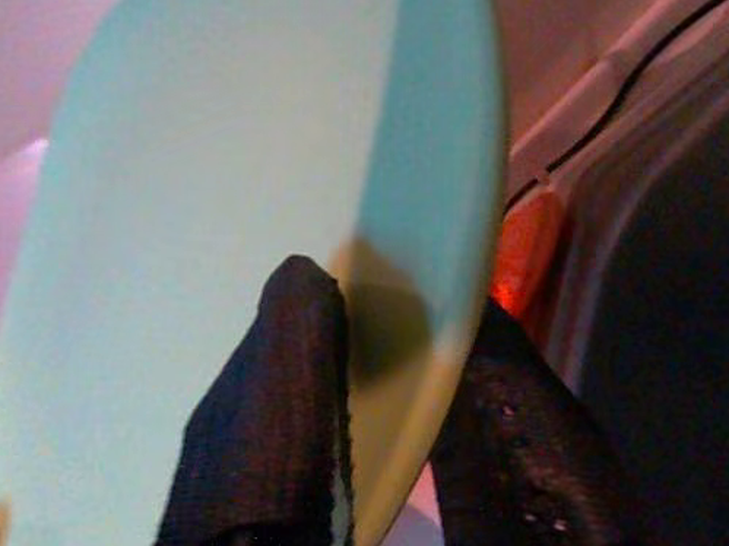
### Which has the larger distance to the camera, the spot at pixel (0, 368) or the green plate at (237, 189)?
The spot at pixel (0, 368).

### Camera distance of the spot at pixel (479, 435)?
7.0cm.

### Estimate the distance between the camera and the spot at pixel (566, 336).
29.1cm.

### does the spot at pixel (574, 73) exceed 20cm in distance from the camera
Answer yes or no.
Yes.

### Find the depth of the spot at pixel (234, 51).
15.9cm.

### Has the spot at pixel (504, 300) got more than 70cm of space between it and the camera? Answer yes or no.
No.

